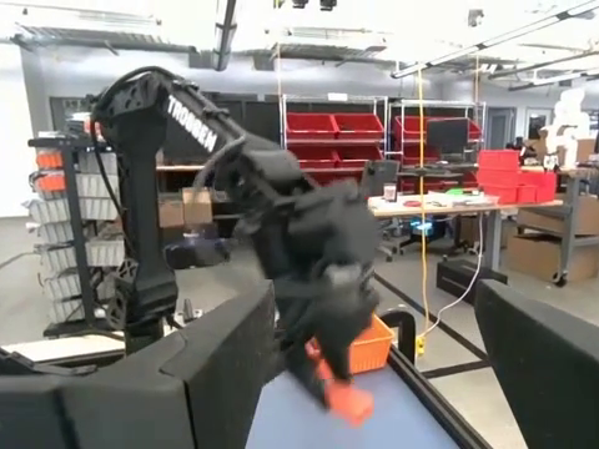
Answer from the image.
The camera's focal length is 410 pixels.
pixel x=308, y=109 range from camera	465cm.
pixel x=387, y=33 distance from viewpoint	491cm.
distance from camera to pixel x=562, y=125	298cm.
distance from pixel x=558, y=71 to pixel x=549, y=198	362cm.
